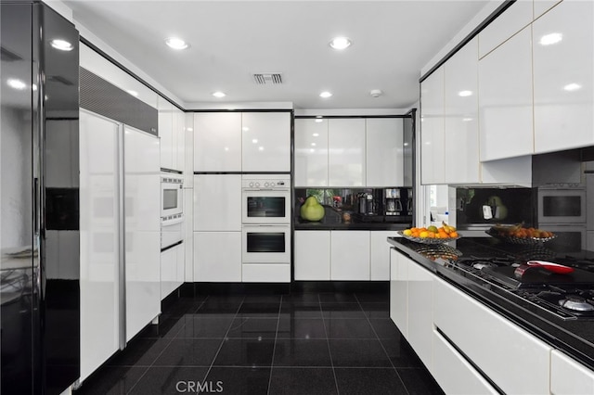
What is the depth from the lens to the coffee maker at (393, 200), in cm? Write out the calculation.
Edge pixels: (391, 188), (394, 215)
Real span across the view ≈ 38.7 cm
Span in pixels = √((394 - 391)² + (215 - 188)²) = 27 px
Focal length ≈ 310 px
Distance = focal length · real span / span in pixels = 310 · 38.7 / 27 = 444.3 cm
